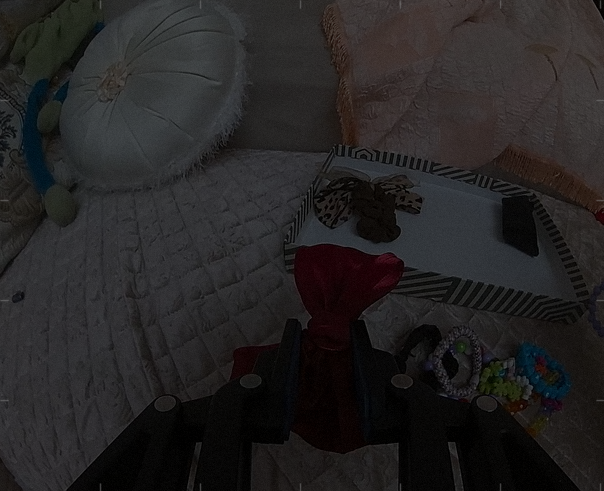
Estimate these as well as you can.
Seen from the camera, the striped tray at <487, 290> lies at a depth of 0.200 meters.
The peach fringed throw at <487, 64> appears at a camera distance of 0.328 meters.
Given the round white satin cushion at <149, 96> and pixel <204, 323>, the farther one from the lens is the round white satin cushion at <149, 96>.
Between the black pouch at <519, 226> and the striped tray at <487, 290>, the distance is 0.150 meters.
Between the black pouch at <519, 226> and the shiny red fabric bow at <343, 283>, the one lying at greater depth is the black pouch.
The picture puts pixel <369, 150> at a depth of 0.384 meters.
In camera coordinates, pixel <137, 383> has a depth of 0.171 meters.
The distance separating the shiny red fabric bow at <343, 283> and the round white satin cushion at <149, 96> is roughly 0.400 meters.
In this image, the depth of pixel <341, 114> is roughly 0.407 meters.
